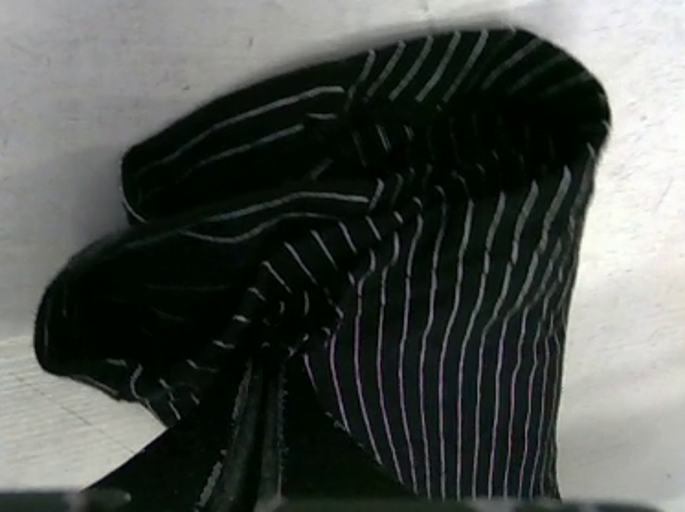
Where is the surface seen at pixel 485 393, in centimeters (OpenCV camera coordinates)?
(3.6, 3.5, 18.4)

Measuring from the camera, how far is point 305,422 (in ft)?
0.323

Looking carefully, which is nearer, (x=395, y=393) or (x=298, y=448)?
(x=298, y=448)

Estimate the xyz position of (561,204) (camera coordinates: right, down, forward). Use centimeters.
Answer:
(4.6, -1.1, 15.6)

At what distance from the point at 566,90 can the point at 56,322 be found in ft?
0.357

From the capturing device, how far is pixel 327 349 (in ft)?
0.505

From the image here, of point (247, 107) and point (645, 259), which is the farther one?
point (645, 259)

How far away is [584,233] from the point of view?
192 mm

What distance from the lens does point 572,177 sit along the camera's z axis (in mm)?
153

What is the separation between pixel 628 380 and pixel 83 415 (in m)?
0.195

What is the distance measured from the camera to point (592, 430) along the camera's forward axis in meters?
0.283

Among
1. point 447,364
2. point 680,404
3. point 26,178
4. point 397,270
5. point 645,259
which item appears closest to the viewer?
point 26,178

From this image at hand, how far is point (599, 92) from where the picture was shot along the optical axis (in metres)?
0.149

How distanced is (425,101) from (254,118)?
0.109 ft

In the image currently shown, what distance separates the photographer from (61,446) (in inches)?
6.48

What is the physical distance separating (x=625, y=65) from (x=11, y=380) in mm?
144

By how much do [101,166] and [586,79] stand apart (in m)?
0.095

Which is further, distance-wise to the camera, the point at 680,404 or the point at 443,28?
the point at 680,404

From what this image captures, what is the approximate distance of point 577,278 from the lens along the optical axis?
20.5 cm

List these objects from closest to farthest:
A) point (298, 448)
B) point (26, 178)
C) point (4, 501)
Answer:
point (4, 501)
point (298, 448)
point (26, 178)

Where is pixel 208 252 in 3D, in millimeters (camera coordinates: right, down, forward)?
(-25, -1, 134)

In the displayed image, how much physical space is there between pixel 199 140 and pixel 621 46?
9.0 cm

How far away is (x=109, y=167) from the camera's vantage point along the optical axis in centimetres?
12.2
